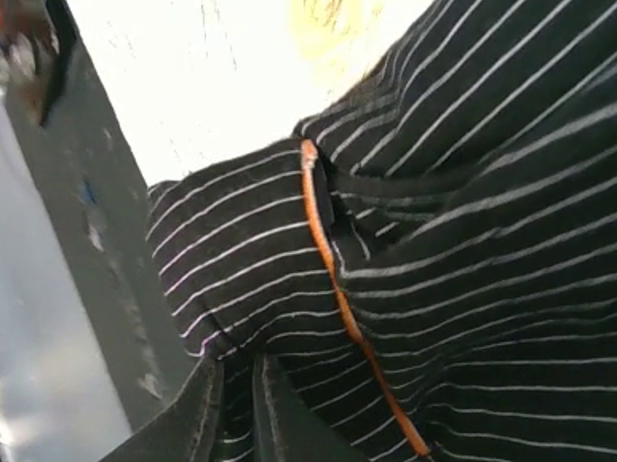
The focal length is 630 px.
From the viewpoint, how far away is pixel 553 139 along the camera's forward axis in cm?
9.8

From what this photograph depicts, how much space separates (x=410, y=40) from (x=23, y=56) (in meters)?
0.25

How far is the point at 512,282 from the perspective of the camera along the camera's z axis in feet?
0.35

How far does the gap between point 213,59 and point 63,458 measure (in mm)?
363

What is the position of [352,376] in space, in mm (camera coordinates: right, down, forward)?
(9, 32, 136)

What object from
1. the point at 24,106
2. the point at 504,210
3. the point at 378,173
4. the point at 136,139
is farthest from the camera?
the point at 24,106

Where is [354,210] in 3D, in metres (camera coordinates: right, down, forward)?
(0.009, -0.004, 0.128)

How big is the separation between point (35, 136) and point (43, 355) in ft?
0.54

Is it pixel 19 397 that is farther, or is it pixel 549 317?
pixel 19 397

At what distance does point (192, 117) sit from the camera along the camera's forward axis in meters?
0.21

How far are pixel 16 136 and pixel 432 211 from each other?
1.052 feet

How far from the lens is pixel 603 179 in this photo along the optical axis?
97 millimetres

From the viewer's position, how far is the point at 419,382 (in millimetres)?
130

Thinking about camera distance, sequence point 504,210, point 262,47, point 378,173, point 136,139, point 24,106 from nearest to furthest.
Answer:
point 504,210, point 378,173, point 262,47, point 136,139, point 24,106

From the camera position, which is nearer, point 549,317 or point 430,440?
point 549,317

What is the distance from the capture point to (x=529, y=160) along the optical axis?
0.328 feet

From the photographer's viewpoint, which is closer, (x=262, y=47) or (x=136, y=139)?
(x=262, y=47)

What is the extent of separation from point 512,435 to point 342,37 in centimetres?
9.4

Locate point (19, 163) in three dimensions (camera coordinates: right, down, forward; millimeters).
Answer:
(-177, -42, 374)

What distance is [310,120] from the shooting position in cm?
14.1

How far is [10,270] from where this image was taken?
1.479 feet

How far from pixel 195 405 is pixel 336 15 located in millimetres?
96

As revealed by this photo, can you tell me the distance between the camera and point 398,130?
12.0 cm
